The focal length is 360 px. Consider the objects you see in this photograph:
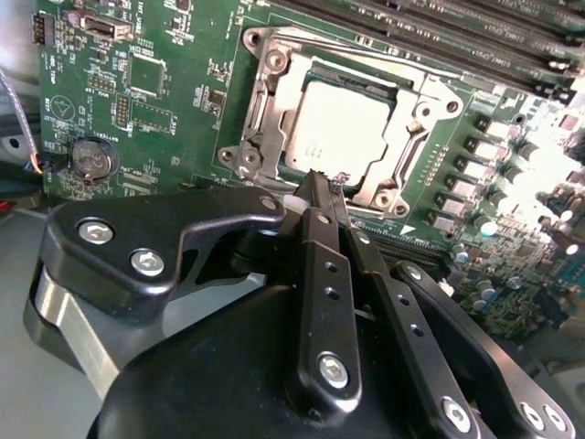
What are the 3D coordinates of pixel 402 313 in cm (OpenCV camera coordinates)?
(2.7, 2.3, 8.8)

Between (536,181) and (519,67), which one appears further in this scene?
(536,181)

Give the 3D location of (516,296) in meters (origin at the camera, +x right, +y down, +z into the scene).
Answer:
(0.134, 0.047, 0.212)

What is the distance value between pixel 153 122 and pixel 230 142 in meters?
0.040

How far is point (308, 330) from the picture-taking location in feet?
0.230

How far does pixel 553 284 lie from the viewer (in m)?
0.206

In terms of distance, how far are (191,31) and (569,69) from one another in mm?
157

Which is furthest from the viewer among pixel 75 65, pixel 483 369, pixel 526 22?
pixel 75 65

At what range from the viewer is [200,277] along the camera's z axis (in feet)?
0.344

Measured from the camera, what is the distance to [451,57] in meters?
0.153

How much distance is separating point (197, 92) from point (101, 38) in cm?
4.8

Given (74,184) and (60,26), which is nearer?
(60,26)

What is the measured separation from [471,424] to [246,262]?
0.229 feet

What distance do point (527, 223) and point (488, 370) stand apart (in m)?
0.130

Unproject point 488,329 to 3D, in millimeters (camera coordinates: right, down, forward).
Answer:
(124, 70, 225)

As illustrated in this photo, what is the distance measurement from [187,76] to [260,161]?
0.052 meters

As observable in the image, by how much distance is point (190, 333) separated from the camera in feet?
0.224

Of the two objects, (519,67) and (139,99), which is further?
(139,99)

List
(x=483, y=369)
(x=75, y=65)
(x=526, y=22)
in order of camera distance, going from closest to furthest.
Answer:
(x=483, y=369)
(x=526, y=22)
(x=75, y=65)

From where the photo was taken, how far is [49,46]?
164 mm

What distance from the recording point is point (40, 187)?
0.676ft

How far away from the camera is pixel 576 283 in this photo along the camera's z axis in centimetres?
19.9

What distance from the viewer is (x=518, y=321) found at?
221mm
